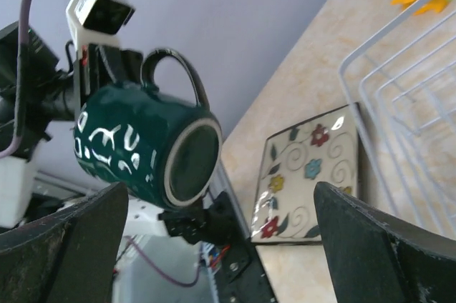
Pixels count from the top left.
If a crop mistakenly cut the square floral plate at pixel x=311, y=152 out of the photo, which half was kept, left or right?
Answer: left
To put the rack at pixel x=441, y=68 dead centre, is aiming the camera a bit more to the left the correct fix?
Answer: no
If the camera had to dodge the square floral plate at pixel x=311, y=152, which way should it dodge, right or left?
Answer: left
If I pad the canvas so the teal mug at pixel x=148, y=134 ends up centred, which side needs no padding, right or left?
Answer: right
